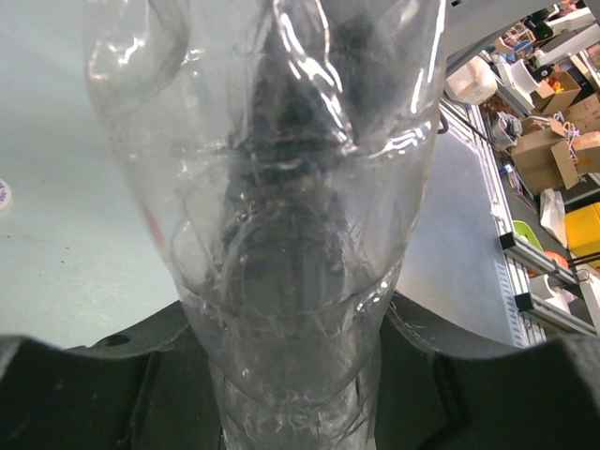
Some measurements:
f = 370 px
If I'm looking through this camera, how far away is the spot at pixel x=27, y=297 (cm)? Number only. 22.6
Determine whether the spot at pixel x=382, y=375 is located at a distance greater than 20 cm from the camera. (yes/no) No.
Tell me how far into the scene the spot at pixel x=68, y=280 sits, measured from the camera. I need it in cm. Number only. 24.3
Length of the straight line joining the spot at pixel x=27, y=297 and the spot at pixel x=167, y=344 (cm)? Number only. 21.2
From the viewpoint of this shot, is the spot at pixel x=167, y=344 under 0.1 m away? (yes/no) Yes.
